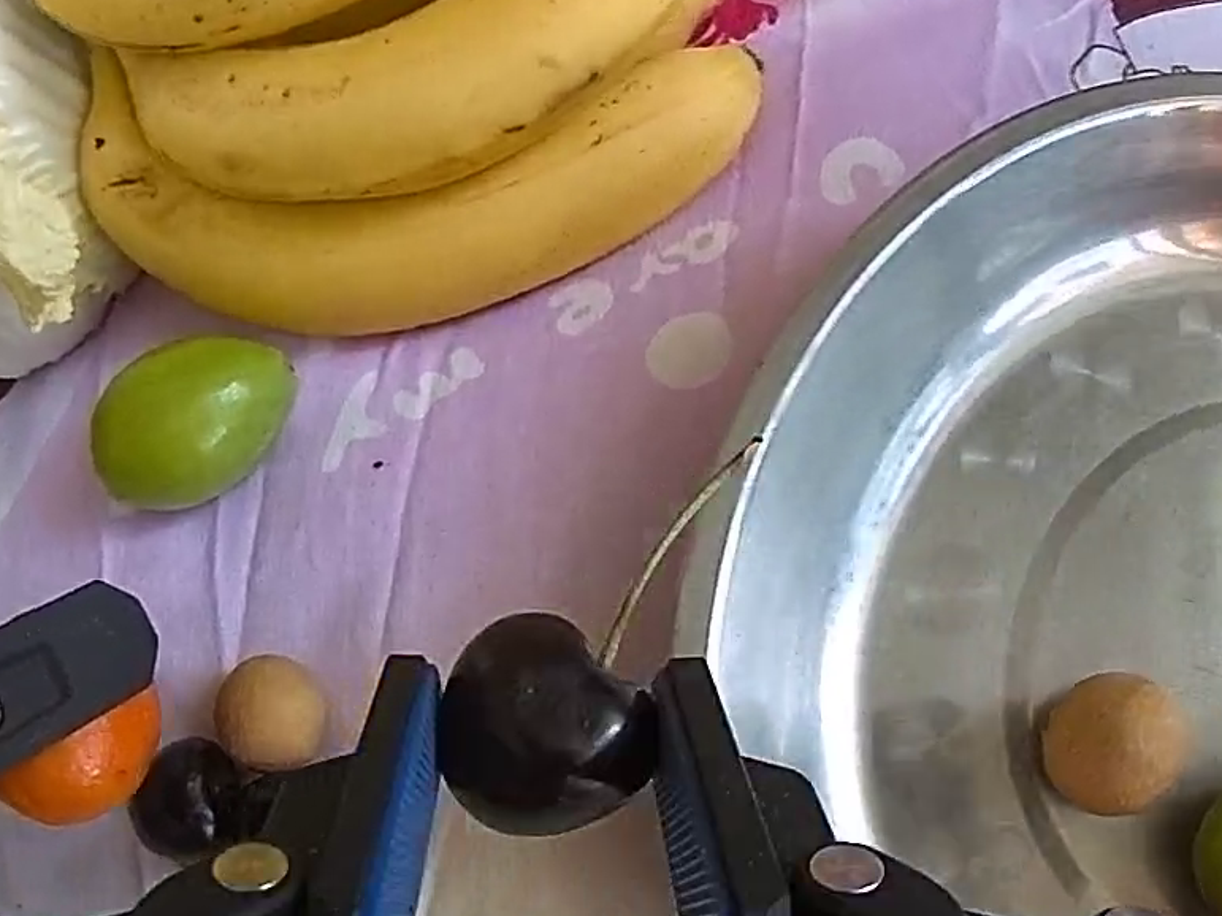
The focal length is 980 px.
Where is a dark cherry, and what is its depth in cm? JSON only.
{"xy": [547, 737], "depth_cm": 10.8}
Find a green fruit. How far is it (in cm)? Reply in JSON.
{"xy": [186, 422], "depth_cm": 21.6}
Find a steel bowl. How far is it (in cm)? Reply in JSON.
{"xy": [1199, 373], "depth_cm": 17.0}
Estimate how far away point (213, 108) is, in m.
0.20
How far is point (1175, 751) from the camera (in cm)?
13.3
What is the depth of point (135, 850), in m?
0.21
